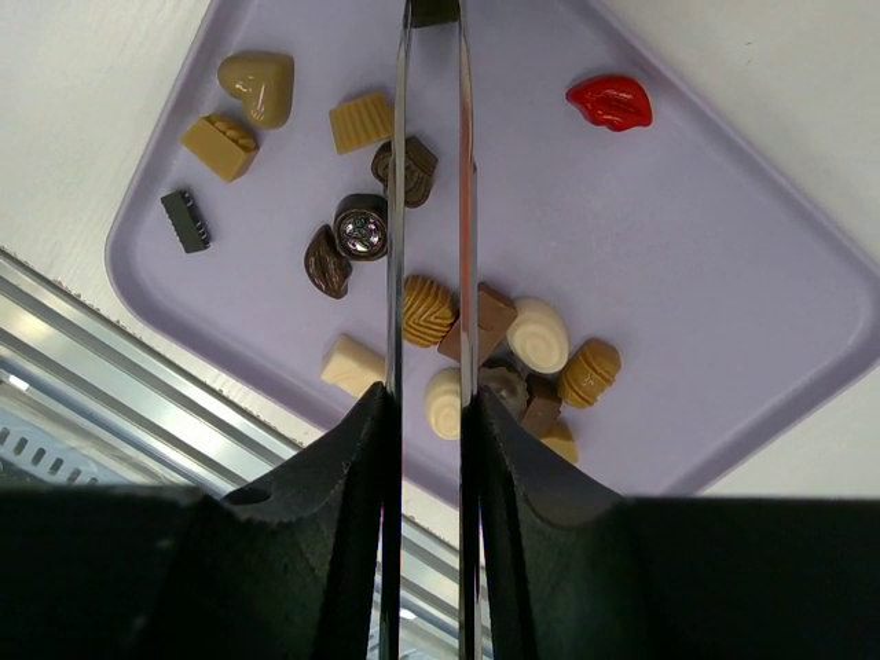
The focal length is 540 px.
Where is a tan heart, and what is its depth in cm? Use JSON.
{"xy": [255, 76], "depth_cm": 20.1}
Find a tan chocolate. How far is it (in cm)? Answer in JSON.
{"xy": [222, 143], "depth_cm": 20.5}
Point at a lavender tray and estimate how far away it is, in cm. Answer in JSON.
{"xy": [670, 246], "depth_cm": 23.1}
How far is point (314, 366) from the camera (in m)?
0.27
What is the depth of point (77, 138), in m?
0.23
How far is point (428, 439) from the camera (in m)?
0.29
